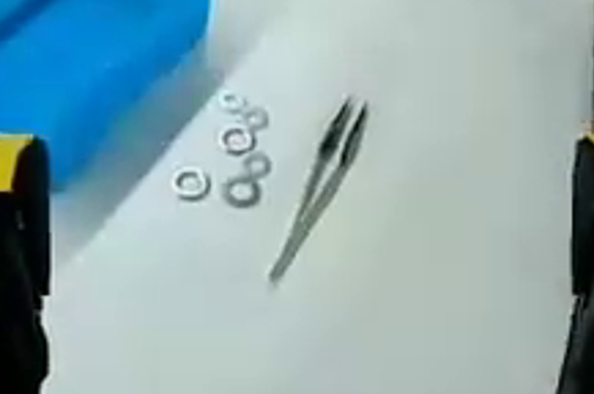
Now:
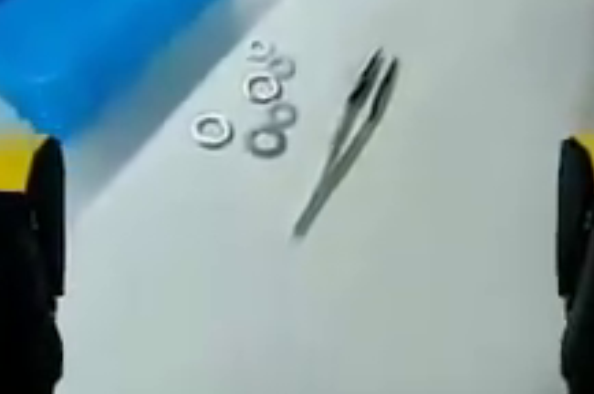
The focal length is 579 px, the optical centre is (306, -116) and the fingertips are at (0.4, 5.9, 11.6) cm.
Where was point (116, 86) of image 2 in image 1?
[97, 142]
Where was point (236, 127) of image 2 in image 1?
[213, 179]
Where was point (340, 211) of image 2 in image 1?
[314, 257]
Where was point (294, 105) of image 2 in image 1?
[267, 155]
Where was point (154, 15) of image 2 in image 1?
[131, 71]
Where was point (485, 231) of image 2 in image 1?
[456, 269]
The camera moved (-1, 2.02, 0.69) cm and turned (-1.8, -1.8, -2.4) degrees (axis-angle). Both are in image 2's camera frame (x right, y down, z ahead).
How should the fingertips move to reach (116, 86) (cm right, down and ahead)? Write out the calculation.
Match in image 1: (97, 142)
Lens distortion: too large to triangulate
Estimated depth ≈ 24.8 cm
Right of the camera ≈ -8.9 cm
Down from the camera ≈ 9.4 cm
From the fingertips = (right, down, depth) − fingertips = (-8.9, 9.4, 24.8) − (0.4, 5.9, 11.6) = (-9.3, 3.5, 13.2) cm
Between the fingers? no
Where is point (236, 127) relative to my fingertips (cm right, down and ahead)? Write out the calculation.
Match in image 1: (213, 179)
Lens distortion: too large to triangulate
Estimated depth ≈ 24.9 cm
Right of the camera ≈ -3.2 cm
Down from the camera ≈ 11.2 cm
From the fingertips = (right, down, depth) − fingertips = (-3.2, 11.2, 24.9) − (0.4, 5.9, 11.6) = (-3.6, 5.3, 13.3) cm
Between the fingers? no
